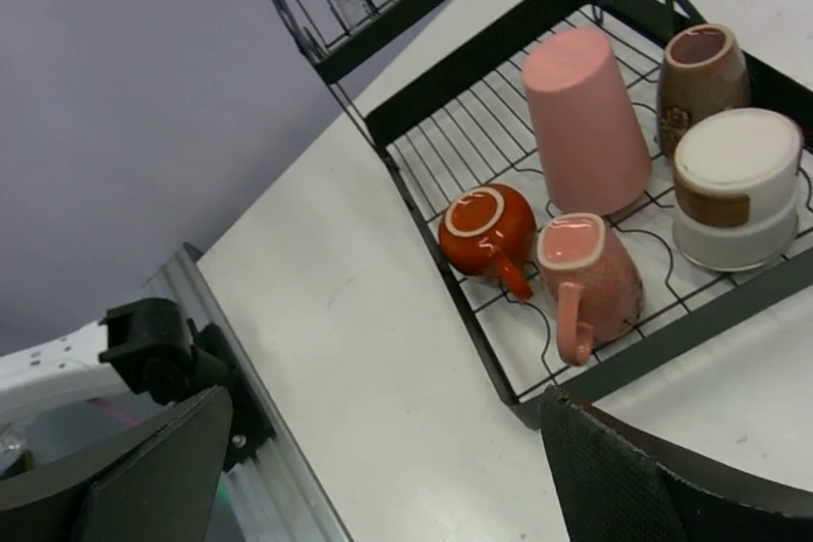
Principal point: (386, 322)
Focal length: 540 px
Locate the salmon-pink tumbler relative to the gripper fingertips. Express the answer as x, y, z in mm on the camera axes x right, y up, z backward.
(160, 138, -254)
